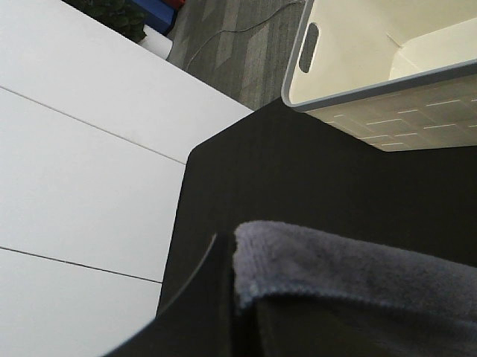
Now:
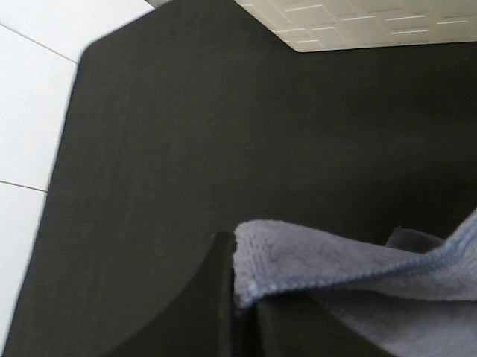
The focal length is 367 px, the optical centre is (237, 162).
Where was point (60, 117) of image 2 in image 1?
[173, 212]
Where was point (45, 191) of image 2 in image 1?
[160, 280]
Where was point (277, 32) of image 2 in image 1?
[362, 138]
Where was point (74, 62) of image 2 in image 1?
[184, 164]
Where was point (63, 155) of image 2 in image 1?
[175, 247]
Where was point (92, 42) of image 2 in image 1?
[195, 147]
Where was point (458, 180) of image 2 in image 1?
out of view
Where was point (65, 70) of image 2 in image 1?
[178, 171]
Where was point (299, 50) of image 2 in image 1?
[386, 150]
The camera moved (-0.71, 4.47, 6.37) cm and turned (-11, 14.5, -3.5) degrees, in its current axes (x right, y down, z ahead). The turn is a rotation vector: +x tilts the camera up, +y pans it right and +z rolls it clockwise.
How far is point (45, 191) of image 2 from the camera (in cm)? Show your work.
In image 1: (160, 280)
Lens distortion: small
With the camera's turn undone = (160, 280) rotated by (11, -14.5, 3.5) degrees = (55, 205)
Parallax in y = 205 − 191 = 14 px
Pixels from centre = 205 − 162 = 43 px
Depth = (focal length × move down − pixels from centre × move ahead) / parallax = (367 × 4.47 − 43 × 6.37) / 14 = (1640.49 − 273.91) / 14 = 1366.58 / 14 = 97.6 cm
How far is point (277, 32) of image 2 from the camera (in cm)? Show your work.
In image 1: (362, 138)
Lens distortion: small
With the camera's turn undone = (362, 138) rotated by (11, -14.5, 3.5) degrees = (270, 73)
Parallax in y = 73 − 32 = 41 px
Pixels from centre = 73 − 162 = -89 px
Depth = (focal length × move down − pixels from centre × move ahead) / parallax = (367 × 4.47 − (-89) × 6.37) / 41 = (1640.49 − (-566.93)) / 41 = 2207.42 / 41 = 53.8 cm
